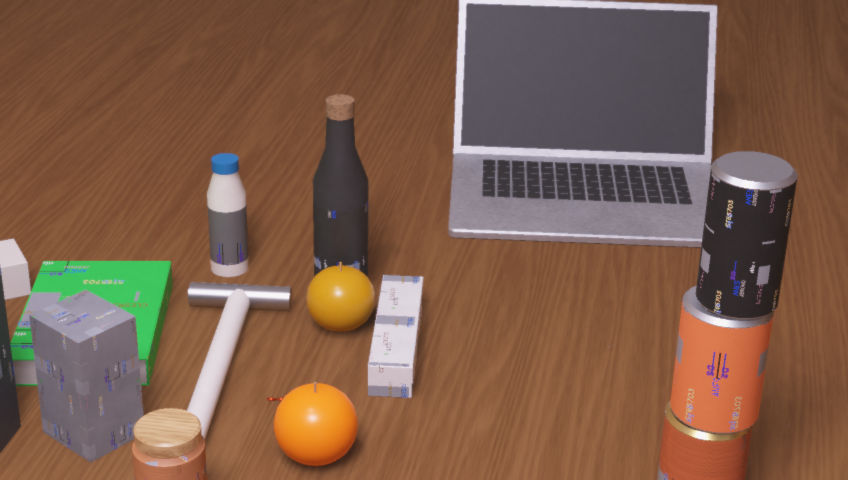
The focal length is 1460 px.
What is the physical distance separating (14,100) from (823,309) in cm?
118.1

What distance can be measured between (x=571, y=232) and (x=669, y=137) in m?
0.275

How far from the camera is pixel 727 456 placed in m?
1.225

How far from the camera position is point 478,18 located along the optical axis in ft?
6.423

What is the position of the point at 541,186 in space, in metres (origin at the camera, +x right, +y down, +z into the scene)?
(0.150, -0.068, 1.869)

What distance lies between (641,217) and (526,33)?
0.323m

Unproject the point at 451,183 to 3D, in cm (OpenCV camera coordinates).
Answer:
(3.5, -7.2, 187.6)

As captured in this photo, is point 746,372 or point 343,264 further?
point 343,264

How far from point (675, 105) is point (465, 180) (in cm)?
30.7

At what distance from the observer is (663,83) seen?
194.9cm

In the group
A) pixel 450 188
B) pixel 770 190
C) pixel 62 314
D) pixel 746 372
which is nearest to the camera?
pixel 770 190

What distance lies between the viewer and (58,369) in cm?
132.6

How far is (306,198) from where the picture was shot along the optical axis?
6.072ft

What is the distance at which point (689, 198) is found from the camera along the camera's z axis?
184.4 cm

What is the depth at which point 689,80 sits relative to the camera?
1948mm

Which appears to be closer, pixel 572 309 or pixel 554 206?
pixel 572 309

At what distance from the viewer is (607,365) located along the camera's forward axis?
1515 mm
